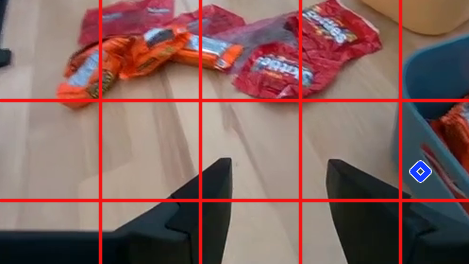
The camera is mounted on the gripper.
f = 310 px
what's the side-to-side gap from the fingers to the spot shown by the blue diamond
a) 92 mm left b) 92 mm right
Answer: b
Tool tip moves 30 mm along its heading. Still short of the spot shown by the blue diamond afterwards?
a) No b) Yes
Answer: b
